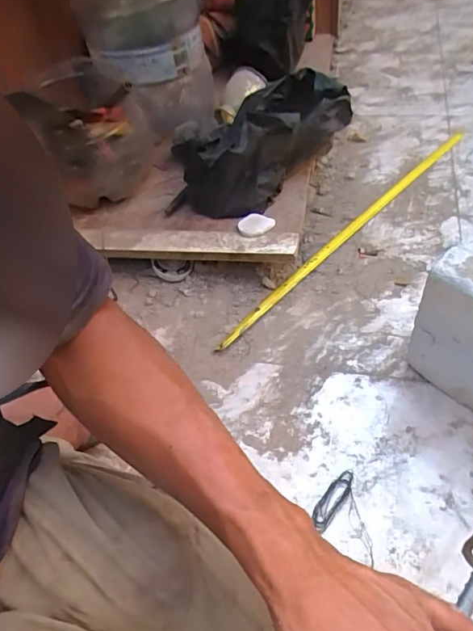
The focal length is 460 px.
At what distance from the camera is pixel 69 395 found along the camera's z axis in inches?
13.05

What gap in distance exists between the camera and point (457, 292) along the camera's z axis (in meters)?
0.52

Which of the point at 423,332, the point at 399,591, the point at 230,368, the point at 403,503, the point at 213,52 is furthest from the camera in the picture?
the point at 213,52

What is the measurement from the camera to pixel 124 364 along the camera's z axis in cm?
31.8

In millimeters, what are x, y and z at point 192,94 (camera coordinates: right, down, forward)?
(-87, -433, 948)

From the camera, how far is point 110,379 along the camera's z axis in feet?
1.03

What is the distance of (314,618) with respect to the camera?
0.25 meters

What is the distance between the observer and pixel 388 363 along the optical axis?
2.255 ft

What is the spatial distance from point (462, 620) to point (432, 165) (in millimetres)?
968

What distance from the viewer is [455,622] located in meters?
0.28

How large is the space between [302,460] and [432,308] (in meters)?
0.26

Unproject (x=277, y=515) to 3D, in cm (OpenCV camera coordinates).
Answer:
(2.5, 12.3, 27.8)

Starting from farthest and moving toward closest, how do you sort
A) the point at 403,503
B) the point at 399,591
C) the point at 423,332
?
1. the point at 423,332
2. the point at 403,503
3. the point at 399,591

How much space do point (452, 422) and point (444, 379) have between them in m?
0.06

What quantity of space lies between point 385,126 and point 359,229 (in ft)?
1.37

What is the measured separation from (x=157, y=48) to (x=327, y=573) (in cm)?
87.3

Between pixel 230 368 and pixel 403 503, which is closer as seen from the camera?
pixel 403 503

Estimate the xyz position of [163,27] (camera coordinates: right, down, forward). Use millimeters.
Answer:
(-126, -494, 838)

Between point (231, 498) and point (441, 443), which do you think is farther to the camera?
point (441, 443)

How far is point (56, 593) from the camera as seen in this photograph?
0.34 metres

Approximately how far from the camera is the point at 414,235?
88.4 centimetres

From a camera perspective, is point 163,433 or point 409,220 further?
point 409,220

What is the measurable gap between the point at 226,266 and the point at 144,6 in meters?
0.47
